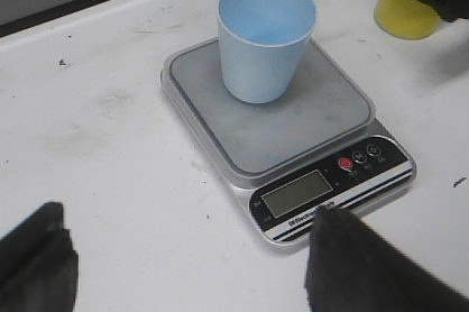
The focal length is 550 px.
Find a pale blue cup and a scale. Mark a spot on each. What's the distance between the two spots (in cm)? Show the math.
Pale blue cup: at (266, 12), depth ≈ 44.0 cm
Scale: at (305, 150), depth ≈ 43.5 cm
Difference across the image ≈ 11.4 cm
Depth difference = 44.0 - 43.5 = 0.5 cm
Total distance = sqrt(difference across the image^2 + depth difference^2) = sqrt(11.4^2 + 0.5^2) = 11.4 cm
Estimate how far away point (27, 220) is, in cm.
10.5
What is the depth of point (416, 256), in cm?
42.2
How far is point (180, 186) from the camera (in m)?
0.453
